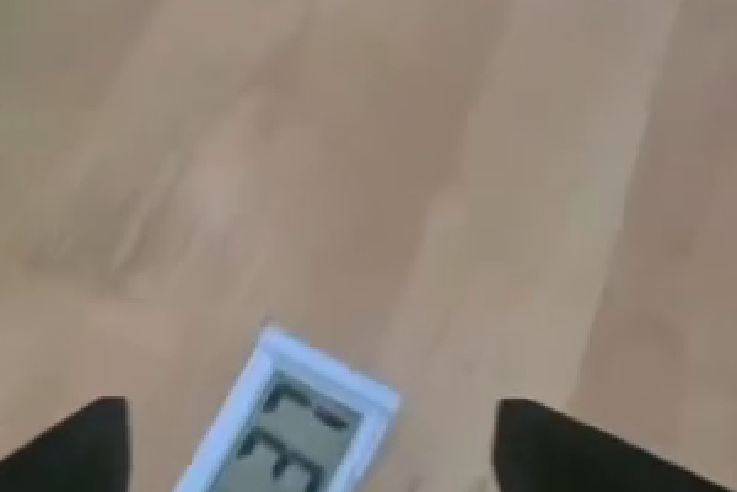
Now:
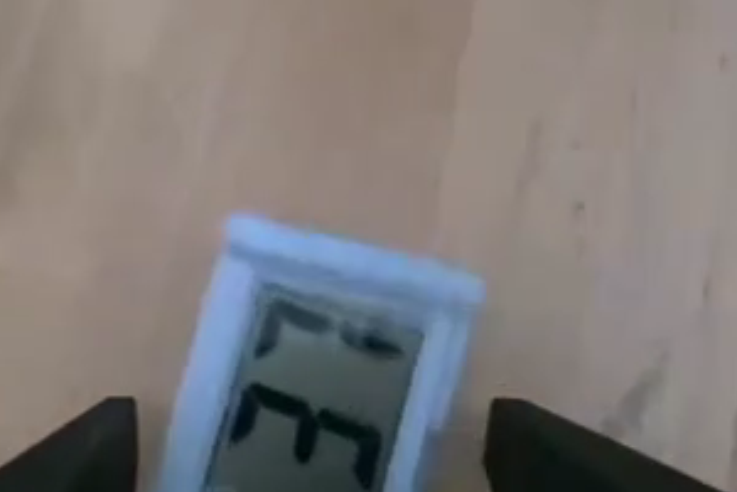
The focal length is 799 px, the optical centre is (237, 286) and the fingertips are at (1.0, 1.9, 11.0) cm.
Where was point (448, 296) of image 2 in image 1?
[380, 401]
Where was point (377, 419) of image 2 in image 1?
[324, 463]
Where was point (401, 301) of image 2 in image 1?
[353, 398]
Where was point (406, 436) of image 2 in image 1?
[339, 472]
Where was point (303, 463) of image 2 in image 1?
[275, 479]
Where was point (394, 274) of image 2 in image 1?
[352, 382]
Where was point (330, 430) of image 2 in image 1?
[296, 463]
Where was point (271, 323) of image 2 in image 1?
[275, 394]
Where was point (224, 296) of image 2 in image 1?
[253, 373]
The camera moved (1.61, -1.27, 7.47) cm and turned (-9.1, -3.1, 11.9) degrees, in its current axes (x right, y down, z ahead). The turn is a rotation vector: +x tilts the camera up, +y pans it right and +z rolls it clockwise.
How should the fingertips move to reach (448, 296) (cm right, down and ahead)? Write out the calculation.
In image 1: (380, 401)
Lens distortion: small
With the camera's turn undone = (380, 401) rotated by (9.1, 3.1, -11.9) degrees = (431, 238)
Disparity in y = 238 - 296 = -58 px
Pixels from centre = 238 - 286 = -48 px
Depth = (focal length * move down - pixels from centre * move ahead) / disparity = (799 * (-1.27) - (-48) * 7.47) / (-58) = (-1014.73 - (-358.56)) / (-58) = -656.17 / (-58) = 11.3 cm
Right of the camera = (x - centre x) * depth / focal length = (448 - 237) * 11.3 / 799 = 3.0 cm
Down from the camera = (y - centre y) * depth / focal length = (296 - 286) * 11.3 / 799 = 0.1 cm
From the fingertips = (right, down, depth) - fingertips = (3.0, 0.1, 11.3) - (1.0, 1.9, 11.0) = (2.0, -1.8, 0.3) cm
Between the fingers? maybe
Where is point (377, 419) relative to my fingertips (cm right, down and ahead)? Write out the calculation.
In image 1: (324, 463)
Lens distortion: small
With the camera's turn undone = (324, 463) rotated by (9.1, 3.1, -11.9) degrees = (387, 309)
Disparity in y = 309 - 419 = -110 px
Pixels from centre = 309 - 286 = 23 px
Depth = (focal length * move down - pixels from centre * move ahead) / disparity = (799 * (-1.27) - 23 * 7.47) / (-110) = (-1014.73 - 171.81) / (-110) = -1186.54 / (-110) = 10.8 cm
Right of the camera = (x - centre x) * depth / focal length = (377 - 237) * 10.8 / 799 = 1.9 cm
Down from the camera = (y - centre y) * depth / focal length = (419 - 286) * 10.8 / 799 = 1.8 cm
From the fingertips = (right, down, depth) - fingertips = (1.9, 1.8, 10.8) - (1.0, 1.9, 11.0) = (0.9, -0.1, -0.2) cm
Between the fingers? yes
